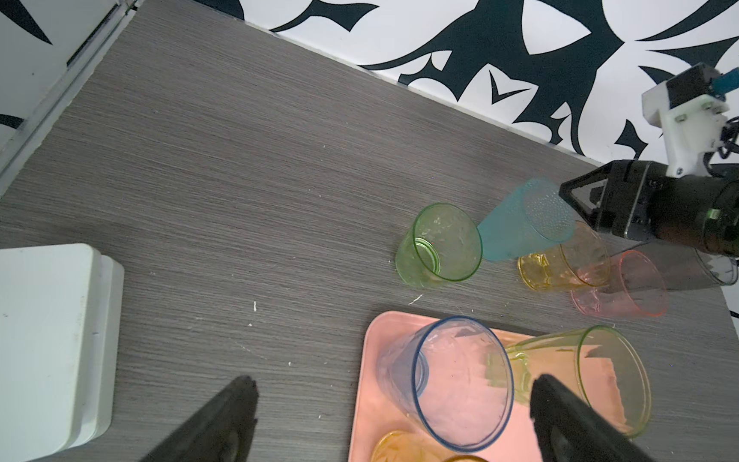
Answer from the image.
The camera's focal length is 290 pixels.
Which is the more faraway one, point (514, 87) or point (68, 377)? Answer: point (514, 87)
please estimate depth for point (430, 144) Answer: 463 millimetres
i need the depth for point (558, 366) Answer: 254 millimetres
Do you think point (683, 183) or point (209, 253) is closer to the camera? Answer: point (683, 183)
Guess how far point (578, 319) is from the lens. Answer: 420 millimetres
